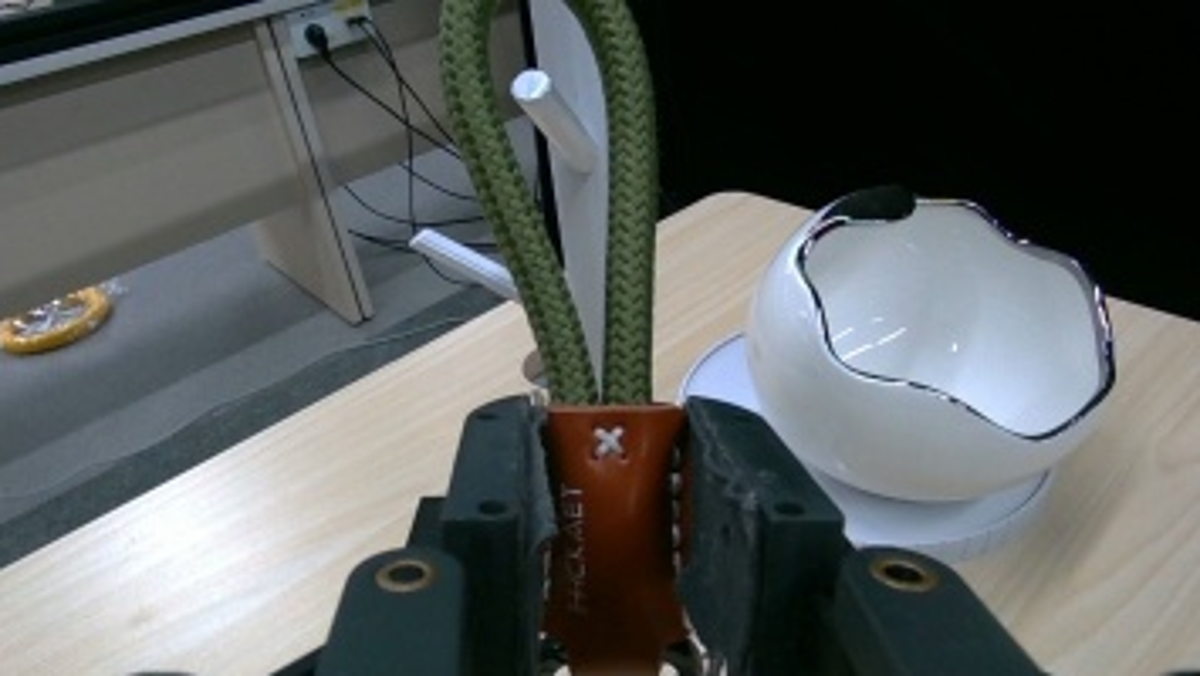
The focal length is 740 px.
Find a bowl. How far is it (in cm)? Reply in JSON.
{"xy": [931, 329], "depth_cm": 32.1}
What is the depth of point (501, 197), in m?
0.105
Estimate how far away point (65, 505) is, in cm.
154.8
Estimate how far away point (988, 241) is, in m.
0.302
